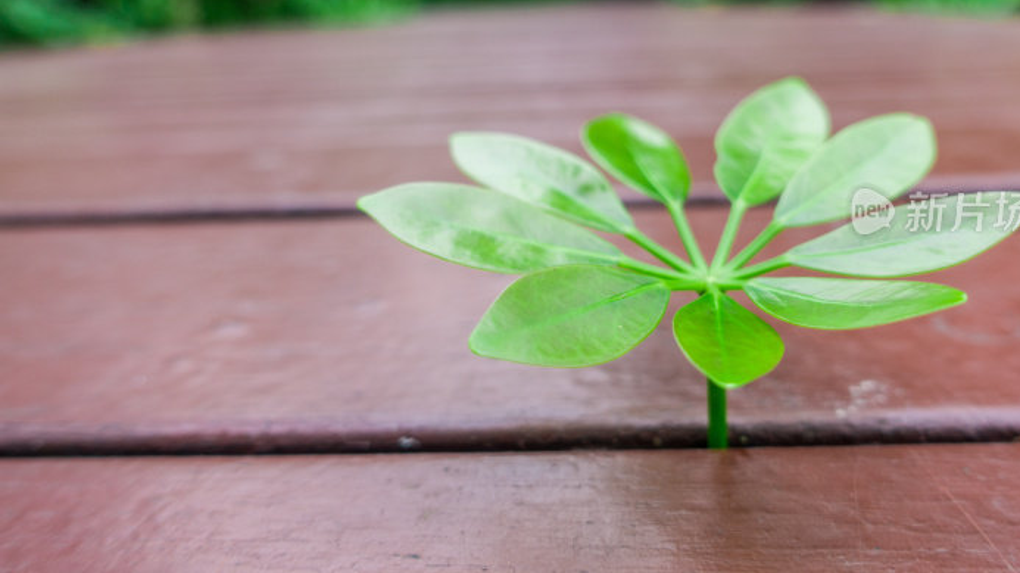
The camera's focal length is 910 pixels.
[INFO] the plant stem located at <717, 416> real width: 0.4 cm
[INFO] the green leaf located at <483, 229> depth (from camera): 19.8 cm
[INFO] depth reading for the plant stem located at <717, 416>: 20.6 cm
